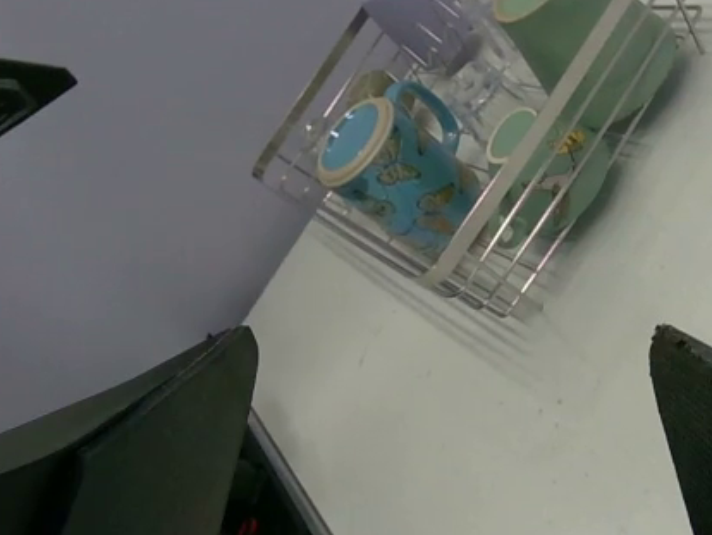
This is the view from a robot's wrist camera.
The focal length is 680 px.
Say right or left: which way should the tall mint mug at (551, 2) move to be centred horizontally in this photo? Left
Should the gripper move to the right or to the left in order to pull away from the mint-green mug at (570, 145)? Left
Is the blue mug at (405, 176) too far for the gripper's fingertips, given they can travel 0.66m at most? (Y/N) N
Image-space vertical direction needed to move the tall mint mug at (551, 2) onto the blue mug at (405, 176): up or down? Down
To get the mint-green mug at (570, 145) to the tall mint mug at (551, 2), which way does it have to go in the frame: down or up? Up
